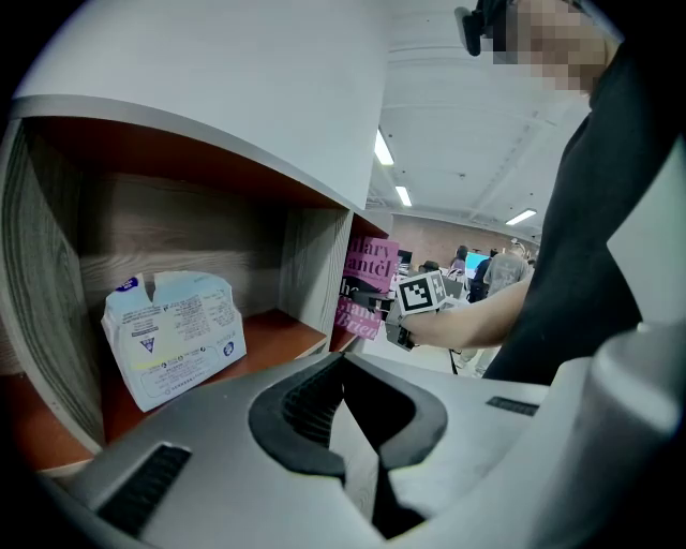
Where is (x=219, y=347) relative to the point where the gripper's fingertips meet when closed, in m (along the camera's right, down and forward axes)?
(-0.139, 0.024, 0.028)

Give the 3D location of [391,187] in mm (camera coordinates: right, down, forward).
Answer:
(1163, -2109, 3529)

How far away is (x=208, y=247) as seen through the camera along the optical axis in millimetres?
184

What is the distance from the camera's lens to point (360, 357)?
0.10 metres

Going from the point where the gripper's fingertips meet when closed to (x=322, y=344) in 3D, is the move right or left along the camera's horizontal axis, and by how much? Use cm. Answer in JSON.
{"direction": "left", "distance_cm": 4.3}

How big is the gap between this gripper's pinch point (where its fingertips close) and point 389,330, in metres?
0.25

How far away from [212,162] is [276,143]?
181mm

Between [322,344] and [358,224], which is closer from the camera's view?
[322,344]

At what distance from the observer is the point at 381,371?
80 millimetres

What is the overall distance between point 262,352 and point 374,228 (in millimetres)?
340

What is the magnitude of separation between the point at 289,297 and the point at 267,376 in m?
0.24

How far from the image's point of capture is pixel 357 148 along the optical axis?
43.1 cm

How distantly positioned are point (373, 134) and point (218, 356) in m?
0.76

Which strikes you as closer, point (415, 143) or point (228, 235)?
point (228, 235)

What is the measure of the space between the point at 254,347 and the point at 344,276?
0.26 m

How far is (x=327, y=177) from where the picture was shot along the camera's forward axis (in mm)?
354

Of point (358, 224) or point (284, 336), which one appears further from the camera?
point (358, 224)

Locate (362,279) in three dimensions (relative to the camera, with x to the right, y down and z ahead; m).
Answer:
(0.046, 0.011, 0.379)

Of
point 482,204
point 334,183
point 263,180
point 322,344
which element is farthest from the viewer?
point 482,204

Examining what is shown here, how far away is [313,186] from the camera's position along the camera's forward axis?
0.500 feet

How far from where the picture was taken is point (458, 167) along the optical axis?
7.052ft

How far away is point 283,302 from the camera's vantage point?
1.019 feet

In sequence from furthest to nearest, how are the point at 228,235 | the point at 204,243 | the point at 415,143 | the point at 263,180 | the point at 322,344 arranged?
the point at 415,143, the point at 322,344, the point at 228,235, the point at 204,243, the point at 263,180

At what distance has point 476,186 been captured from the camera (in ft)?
8.07

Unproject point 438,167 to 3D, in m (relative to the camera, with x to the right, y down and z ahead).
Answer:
(1.723, -1.933, 2.361)

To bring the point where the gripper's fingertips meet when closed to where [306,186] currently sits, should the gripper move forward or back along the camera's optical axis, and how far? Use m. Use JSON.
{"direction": "forward", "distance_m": 0.034}

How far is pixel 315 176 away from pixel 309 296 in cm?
25.7
